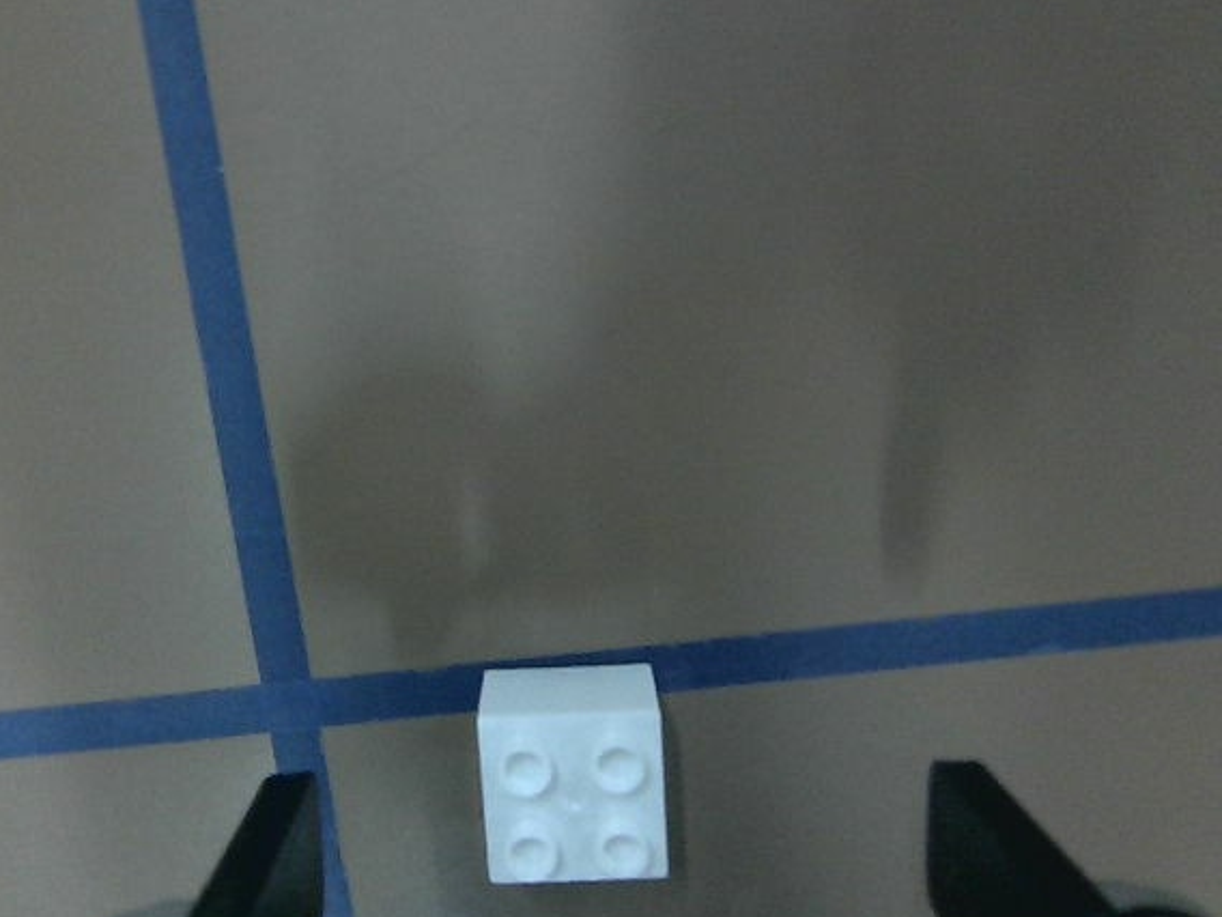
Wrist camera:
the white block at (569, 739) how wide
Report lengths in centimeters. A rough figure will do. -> ~3 centimeters
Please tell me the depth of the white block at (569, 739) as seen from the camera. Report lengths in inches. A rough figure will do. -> ~7 inches
